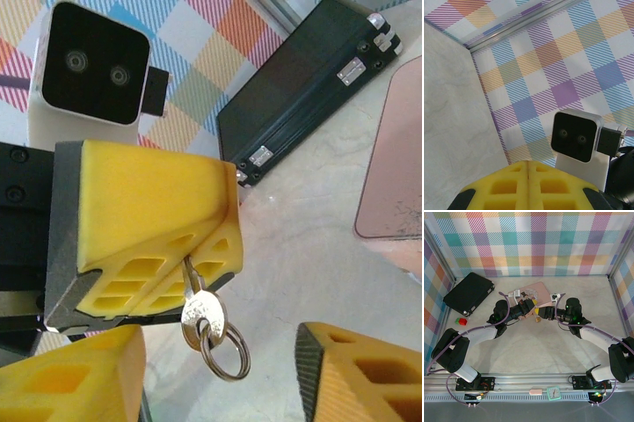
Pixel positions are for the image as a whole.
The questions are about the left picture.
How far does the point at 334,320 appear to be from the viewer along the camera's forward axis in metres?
0.328

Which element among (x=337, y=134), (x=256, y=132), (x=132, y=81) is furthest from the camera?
(x=256, y=132)

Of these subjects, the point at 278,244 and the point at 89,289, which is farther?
the point at 278,244

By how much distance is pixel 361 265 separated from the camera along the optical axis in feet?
1.097

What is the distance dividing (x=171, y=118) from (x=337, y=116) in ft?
1.131

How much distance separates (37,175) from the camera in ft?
0.423

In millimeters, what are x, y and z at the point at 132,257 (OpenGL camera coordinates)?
(-19, -11, -82)

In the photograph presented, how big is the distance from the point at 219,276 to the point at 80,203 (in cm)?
4.8

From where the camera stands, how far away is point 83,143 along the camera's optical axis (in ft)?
0.285

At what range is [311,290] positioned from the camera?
1.208ft

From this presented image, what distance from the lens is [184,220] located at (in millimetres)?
79

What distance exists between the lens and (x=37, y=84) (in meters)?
0.137

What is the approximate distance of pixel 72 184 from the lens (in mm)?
90

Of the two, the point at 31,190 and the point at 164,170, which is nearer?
the point at 164,170

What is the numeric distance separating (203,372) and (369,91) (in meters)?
0.433

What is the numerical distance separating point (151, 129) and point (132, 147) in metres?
0.641

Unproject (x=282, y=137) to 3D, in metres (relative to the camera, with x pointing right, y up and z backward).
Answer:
(0.107, 0.110, -0.516)
